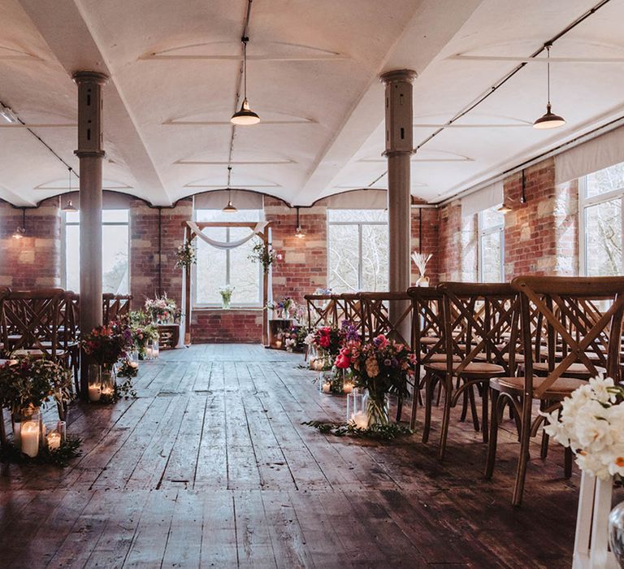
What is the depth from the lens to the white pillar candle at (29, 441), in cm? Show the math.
Edge pixels: (30, 420), (30, 457)
Real span across the view: about 19.9 cm
Apparent span = 457 - 420 = 37 px
Focal length: about 620 px
Depth = focal length * real span / apparent span = 620 * 19.9 / 37 = 333.5 cm
